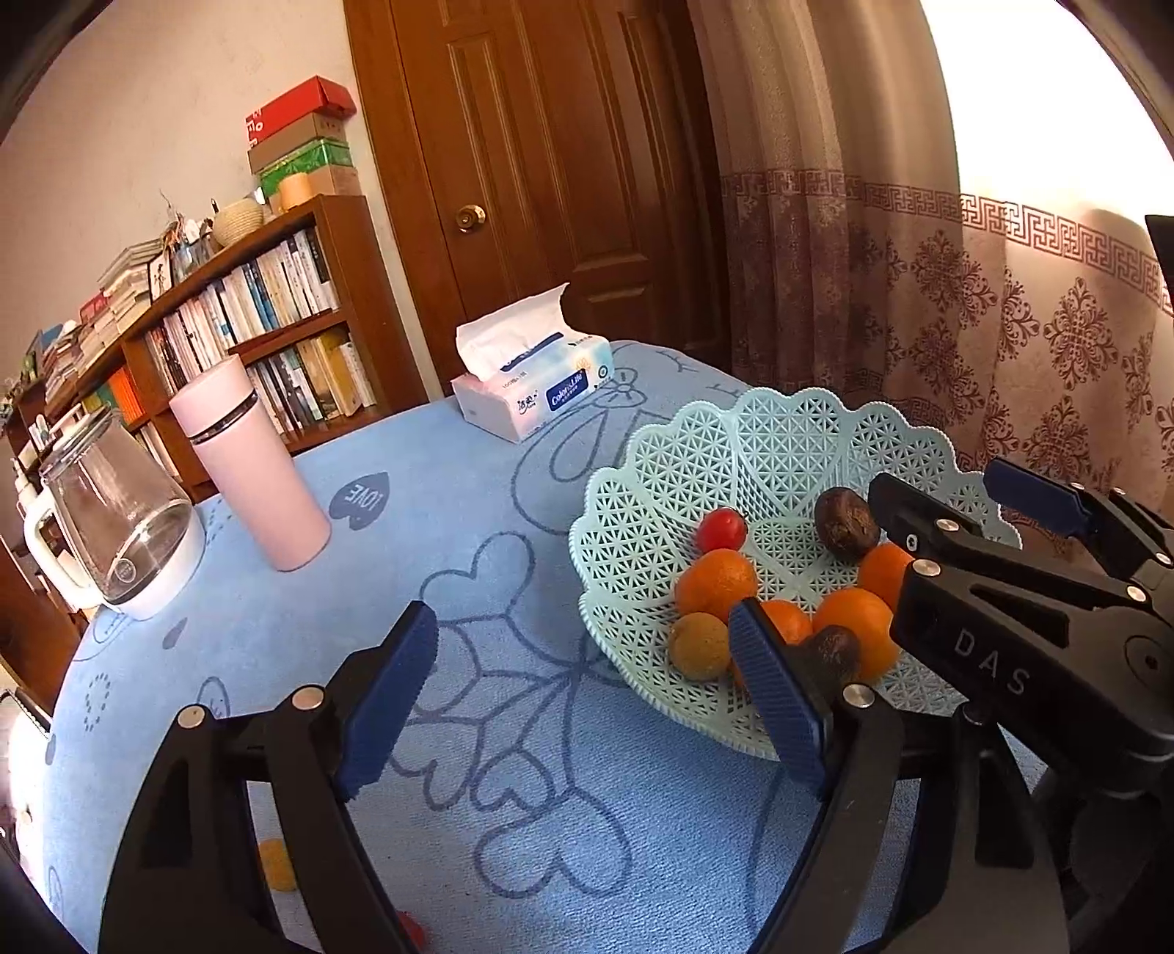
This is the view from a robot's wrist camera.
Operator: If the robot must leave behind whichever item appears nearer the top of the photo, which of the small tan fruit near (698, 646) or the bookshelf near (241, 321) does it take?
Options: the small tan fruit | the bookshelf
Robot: the small tan fruit
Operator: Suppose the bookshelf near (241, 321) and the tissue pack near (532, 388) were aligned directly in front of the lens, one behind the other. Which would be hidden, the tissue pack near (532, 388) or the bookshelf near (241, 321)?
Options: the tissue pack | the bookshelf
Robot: the bookshelf
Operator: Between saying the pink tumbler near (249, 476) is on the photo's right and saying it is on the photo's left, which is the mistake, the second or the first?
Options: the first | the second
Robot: the first
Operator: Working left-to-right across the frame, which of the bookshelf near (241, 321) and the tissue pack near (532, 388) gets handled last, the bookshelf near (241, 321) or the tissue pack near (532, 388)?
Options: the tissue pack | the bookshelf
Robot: the tissue pack
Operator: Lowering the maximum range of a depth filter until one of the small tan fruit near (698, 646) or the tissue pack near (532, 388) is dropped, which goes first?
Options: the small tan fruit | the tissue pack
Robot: the tissue pack
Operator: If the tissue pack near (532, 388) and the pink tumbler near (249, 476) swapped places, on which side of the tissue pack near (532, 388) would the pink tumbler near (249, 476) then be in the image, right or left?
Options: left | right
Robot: right
